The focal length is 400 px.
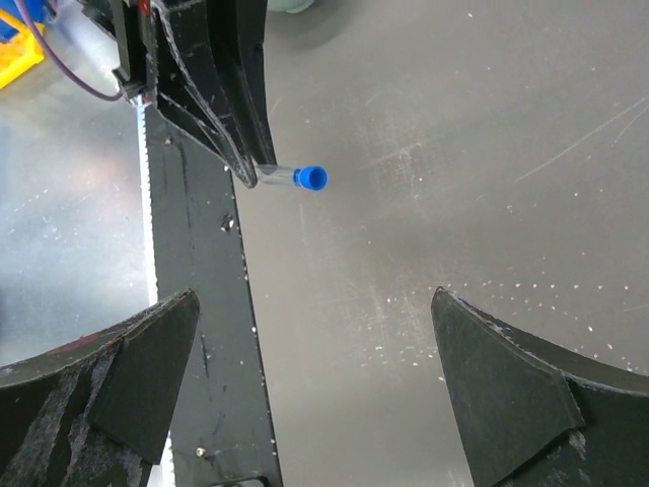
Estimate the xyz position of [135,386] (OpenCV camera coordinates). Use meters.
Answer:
(-0.048, 0.035, 0.100)

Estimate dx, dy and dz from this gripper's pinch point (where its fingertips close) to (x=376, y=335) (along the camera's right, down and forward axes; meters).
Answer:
(0.049, 0.056, 0.192)

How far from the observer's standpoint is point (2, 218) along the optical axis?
0.60m

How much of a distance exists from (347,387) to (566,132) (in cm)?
27.6

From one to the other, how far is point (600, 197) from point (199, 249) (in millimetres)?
375

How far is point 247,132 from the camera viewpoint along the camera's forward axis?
0.841 feet

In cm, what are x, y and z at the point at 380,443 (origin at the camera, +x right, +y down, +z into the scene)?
(4.6, 15.9, 31.9)

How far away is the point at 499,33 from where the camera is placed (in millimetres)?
358

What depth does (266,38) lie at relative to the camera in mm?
474

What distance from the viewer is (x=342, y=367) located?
34.6 centimetres

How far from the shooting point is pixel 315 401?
1.143 feet

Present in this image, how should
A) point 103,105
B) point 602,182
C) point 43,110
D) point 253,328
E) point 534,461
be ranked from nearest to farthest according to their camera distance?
point 534,461 → point 602,182 → point 253,328 → point 103,105 → point 43,110

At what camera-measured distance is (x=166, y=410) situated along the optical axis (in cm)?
12.0

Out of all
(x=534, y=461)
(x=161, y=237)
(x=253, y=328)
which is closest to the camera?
(x=534, y=461)

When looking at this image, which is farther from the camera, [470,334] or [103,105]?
[103,105]

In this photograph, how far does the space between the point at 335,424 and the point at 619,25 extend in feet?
1.32

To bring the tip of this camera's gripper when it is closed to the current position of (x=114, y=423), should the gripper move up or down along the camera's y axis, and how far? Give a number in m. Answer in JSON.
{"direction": "down", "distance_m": 0.020}

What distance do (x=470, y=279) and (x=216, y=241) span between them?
0.26 meters

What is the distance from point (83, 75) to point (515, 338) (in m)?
0.72

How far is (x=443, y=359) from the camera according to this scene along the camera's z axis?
137 millimetres

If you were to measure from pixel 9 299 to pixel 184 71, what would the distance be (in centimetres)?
52.7

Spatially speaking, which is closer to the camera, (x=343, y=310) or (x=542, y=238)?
(x=542, y=238)

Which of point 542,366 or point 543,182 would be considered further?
point 543,182

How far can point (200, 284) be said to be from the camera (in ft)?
1.39

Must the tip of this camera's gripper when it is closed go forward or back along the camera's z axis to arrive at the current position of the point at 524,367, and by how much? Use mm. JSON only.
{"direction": "back", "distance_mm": 65}

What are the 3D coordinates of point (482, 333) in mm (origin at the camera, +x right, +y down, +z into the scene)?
(42, 23, 105)

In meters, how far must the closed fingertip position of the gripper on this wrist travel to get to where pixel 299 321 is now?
0.23
